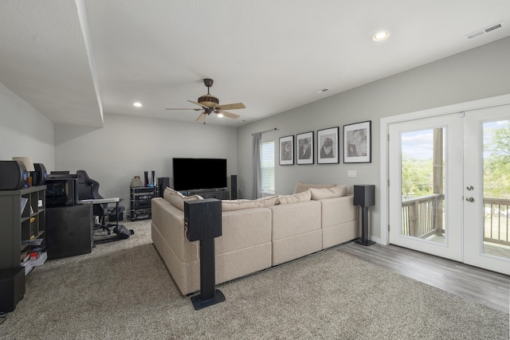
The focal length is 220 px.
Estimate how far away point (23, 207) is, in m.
2.285
